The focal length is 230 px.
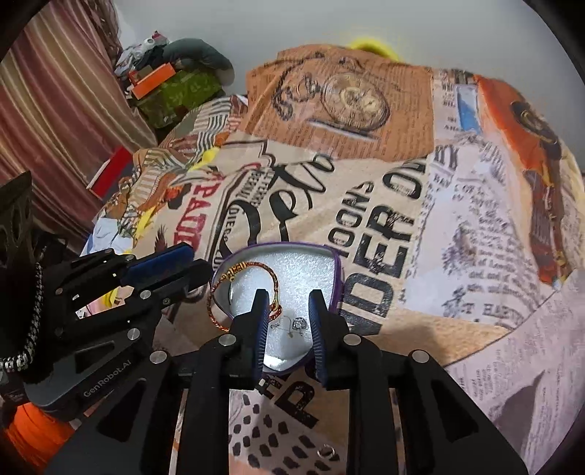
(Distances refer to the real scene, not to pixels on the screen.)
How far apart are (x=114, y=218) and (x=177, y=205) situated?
57.6 cm

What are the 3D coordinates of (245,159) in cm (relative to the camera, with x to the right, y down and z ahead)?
(-6.9, -14.2, 37.1)

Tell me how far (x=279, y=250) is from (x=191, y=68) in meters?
1.506

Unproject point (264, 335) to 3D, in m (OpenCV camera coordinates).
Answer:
(-0.009, 0.042, 0.095)

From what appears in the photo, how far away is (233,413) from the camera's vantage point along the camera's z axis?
5.59 inches

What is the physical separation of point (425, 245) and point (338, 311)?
0.091 metres

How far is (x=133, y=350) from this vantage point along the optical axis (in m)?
0.076

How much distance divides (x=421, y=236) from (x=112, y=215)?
865 millimetres

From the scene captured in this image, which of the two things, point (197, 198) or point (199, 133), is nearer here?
point (197, 198)

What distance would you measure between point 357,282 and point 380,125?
306 mm

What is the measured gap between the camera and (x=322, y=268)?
6.30 inches

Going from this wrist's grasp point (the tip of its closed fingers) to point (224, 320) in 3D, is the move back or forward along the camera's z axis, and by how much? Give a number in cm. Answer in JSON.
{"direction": "forward", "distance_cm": 2.8}

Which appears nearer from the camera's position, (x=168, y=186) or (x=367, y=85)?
(x=168, y=186)

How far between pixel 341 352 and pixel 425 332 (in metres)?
0.098

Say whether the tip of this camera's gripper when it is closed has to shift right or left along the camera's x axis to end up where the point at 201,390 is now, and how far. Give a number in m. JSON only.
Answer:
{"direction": "left", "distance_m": 0.026}

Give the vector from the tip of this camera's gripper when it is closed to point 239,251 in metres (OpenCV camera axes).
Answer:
(-0.038, -0.028, 0.052)

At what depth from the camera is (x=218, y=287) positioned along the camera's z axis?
6.85 inches

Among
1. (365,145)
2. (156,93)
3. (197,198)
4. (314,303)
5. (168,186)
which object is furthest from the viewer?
(156,93)

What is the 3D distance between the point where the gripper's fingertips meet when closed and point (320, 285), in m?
0.037

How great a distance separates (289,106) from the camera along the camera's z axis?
13.86 inches

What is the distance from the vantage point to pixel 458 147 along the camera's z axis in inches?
7.85

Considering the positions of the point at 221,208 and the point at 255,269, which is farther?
the point at 221,208

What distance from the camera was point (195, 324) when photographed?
0.194 metres

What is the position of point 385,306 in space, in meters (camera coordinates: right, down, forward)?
(0.077, 0.050, 0.156)

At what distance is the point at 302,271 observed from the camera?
16.7cm

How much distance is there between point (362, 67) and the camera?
1.165 ft

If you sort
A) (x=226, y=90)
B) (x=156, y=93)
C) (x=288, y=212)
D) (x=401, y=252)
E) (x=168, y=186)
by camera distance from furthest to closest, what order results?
(x=226, y=90)
(x=156, y=93)
(x=168, y=186)
(x=288, y=212)
(x=401, y=252)
